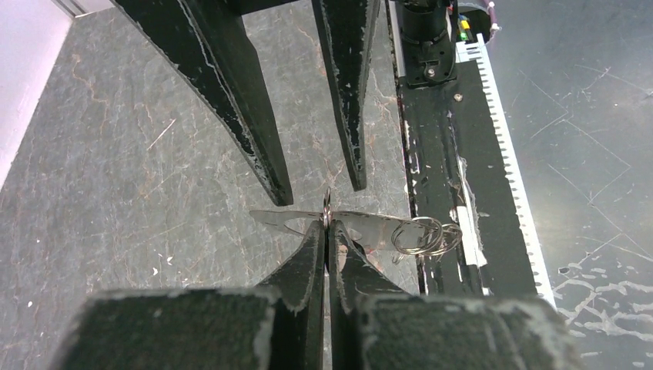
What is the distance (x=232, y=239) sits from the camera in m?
0.448

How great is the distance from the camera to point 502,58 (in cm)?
46.6

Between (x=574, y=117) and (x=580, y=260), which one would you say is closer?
(x=580, y=260)

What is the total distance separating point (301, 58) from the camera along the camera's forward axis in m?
0.552

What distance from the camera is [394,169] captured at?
0.437m

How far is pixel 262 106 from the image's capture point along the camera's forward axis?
11.8cm

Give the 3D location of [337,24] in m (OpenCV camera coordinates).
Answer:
(0.002, -0.042, 0.085)

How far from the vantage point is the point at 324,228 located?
133mm

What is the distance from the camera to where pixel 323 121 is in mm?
492

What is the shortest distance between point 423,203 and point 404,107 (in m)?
0.145

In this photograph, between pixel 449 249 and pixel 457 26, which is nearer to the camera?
pixel 449 249

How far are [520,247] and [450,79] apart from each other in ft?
0.799

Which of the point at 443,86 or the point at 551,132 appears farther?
the point at 443,86

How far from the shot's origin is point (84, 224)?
0.513 metres

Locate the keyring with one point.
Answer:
(327, 202)

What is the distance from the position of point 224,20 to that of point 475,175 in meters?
0.373

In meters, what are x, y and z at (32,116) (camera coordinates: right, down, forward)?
(-0.588, -0.136, 0.648)

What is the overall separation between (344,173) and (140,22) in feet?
1.234
